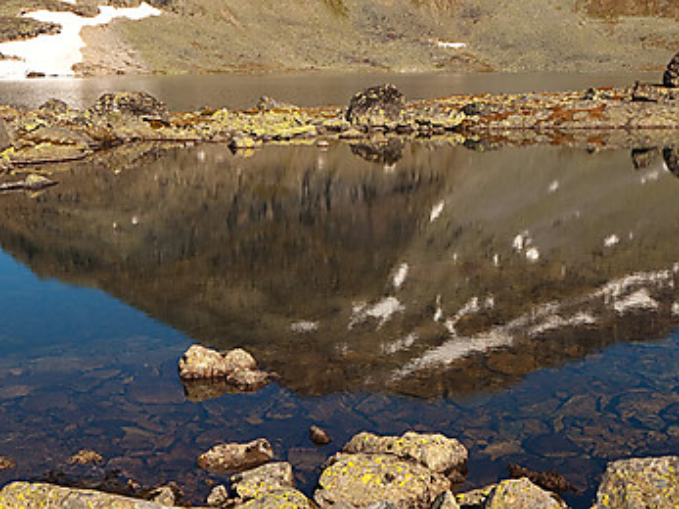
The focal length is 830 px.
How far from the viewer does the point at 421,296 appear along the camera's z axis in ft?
84.6

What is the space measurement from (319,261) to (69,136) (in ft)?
123

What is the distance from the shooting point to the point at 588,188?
43.7 metres

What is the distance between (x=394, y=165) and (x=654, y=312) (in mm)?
30795

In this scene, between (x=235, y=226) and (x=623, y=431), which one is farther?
(x=235, y=226)

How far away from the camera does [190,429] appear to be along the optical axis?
56.5 feet

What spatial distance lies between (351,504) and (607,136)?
63141 mm

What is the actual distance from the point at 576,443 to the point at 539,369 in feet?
12.6

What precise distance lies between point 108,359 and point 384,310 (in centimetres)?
786

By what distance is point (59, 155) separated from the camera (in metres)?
56.2

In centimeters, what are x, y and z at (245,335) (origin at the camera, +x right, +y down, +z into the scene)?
(-250, 209, 2270)

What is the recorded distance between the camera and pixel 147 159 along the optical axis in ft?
183

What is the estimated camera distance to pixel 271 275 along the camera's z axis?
28308 mm

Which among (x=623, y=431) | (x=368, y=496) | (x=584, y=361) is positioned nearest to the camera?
(x=368, y=496)

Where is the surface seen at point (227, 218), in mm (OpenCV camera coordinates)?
(-4943, -1713, 37010)

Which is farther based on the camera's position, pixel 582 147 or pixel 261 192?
pixel 582 147

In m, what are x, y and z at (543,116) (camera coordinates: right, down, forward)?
(19.64, -13.37, 77.96)

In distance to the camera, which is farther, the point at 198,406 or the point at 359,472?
the point at 198,406

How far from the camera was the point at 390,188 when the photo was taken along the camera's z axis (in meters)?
44.7

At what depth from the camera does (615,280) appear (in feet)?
89.3

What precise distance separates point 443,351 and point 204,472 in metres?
7.88

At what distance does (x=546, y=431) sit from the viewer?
16.9m

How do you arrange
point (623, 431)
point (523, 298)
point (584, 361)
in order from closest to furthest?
1. point (623, 431)
2. point (584, 361)
3. point (523, 298)
